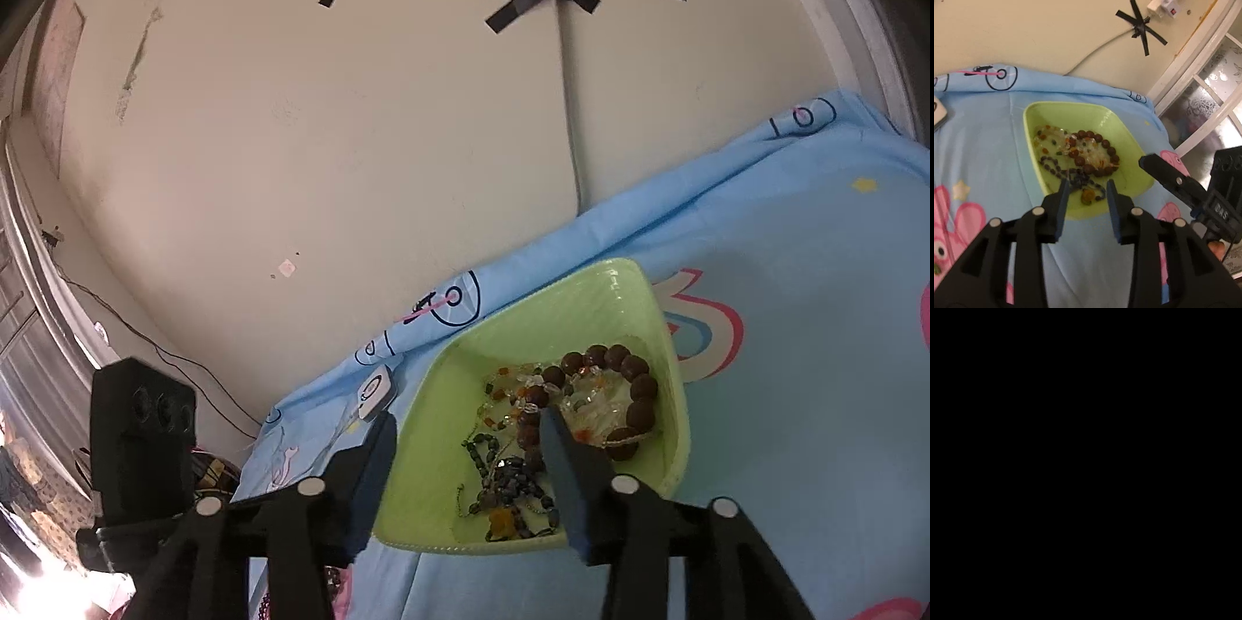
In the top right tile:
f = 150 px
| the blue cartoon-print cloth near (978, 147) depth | 17 cm. |
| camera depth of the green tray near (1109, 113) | 27 cm. |
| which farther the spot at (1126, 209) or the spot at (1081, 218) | The spot at (1081, 218). |
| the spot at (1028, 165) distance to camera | 19 cm. |
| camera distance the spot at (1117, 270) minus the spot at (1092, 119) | -11 cm. |
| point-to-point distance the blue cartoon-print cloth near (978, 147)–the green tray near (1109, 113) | 23 cm. |
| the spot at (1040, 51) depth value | 25 cm. |
